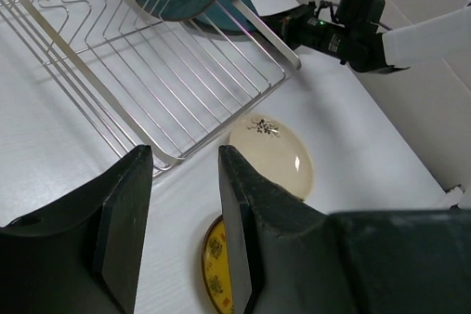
Question: On a centred gripper, which side is a bumper pad against the dish rack at pixel (x=156, y=83) least needed, right or left? Answer in JSON.
Answer: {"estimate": "right"}

Question: Left or right: which direction should I push the dish rack at pixel (x=156, y=83) to close its gap with the photo's centre line? Answer in JSON.
Answer: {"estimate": "right"}

